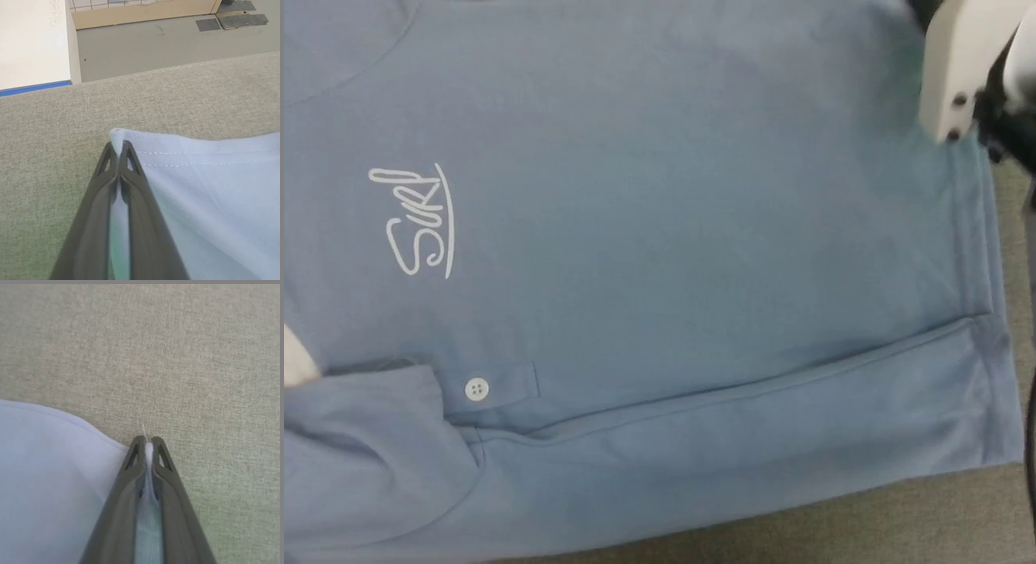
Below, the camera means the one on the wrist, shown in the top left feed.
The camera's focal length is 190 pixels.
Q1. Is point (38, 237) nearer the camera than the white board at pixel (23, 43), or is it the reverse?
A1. point (38, 237)

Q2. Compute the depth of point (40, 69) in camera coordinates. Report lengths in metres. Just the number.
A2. 0.328

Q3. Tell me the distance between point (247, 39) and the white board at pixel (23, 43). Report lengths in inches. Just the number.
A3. 24.6

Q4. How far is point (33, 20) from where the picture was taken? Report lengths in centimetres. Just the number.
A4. 37.1

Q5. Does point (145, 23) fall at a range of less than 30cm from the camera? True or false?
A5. False

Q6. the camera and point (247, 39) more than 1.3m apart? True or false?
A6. False

